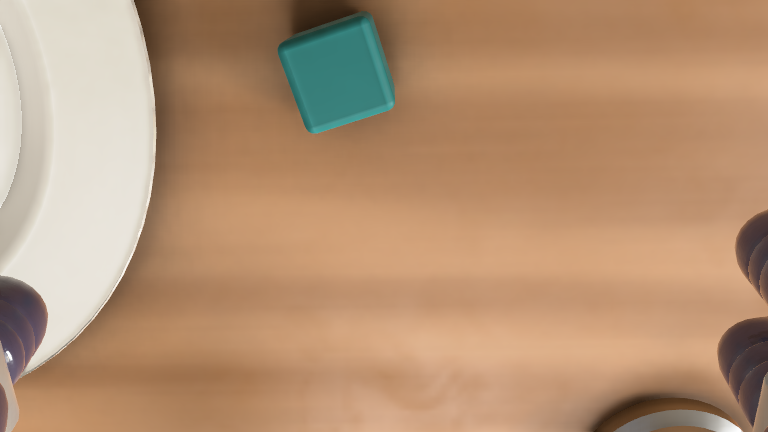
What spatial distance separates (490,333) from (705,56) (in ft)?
0.42

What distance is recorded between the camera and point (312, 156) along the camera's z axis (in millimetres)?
238

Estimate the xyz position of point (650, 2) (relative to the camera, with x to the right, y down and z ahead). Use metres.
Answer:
(0.090, -0.072, 0.218)

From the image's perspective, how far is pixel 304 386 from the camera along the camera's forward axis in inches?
10.77

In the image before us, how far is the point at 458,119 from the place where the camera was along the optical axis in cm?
23.3

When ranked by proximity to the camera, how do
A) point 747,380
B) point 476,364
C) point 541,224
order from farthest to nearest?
1. point 476,364
2. point 541,224
3. point 747,380

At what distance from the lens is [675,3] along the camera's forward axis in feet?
0.71

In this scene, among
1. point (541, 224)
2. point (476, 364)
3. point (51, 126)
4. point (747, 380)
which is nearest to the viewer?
point (747, 380)

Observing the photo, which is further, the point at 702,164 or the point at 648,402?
the point at 648,402

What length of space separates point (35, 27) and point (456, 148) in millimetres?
146

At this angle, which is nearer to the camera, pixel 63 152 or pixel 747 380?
pixel 747 380

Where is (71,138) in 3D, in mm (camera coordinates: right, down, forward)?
(-106, -26, 221)

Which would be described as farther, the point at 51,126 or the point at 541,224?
the point at 541,224

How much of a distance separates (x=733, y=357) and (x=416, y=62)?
0.14 metres

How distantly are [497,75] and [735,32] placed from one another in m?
0.08

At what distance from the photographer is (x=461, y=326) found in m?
0.26

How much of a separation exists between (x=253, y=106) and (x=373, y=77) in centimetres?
5.5

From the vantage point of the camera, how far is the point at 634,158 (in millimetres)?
237

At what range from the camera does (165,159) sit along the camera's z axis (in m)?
0.24

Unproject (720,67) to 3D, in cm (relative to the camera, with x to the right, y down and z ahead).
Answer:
(11.7, -5.2, 22.5)

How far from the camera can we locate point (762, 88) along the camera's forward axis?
22.8 centimetres

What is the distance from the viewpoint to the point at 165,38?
22.4 cm

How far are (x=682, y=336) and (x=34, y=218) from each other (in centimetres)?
25.3
